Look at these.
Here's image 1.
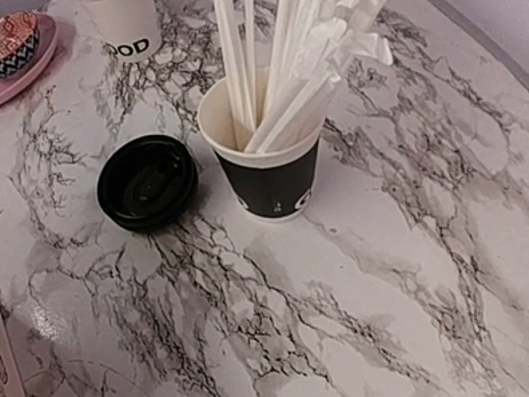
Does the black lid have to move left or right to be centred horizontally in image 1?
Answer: Right.
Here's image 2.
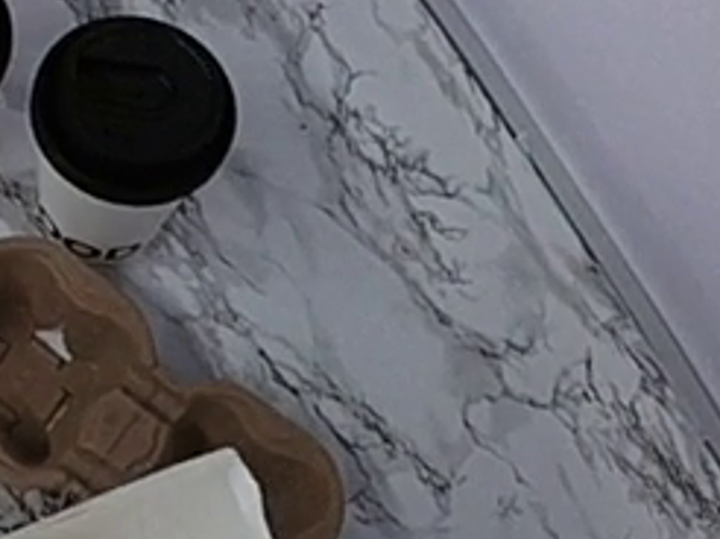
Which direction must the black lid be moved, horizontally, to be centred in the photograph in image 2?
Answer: Right.
